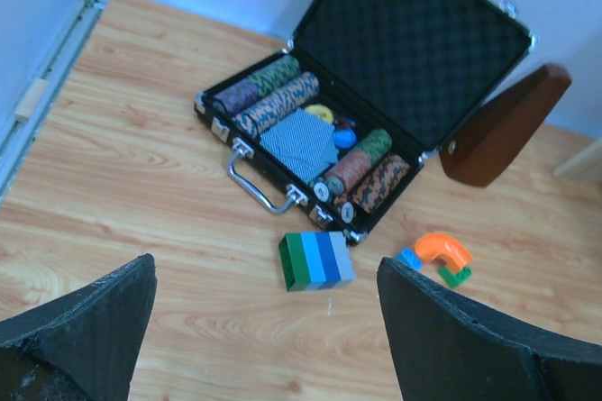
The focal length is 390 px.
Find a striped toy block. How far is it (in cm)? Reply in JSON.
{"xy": [317, 268], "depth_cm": 45.7}
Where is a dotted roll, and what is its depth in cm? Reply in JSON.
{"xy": [256, 119], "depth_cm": 53.1}
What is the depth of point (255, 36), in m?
0.700
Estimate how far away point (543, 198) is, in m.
0.698
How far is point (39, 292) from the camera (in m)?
0.389
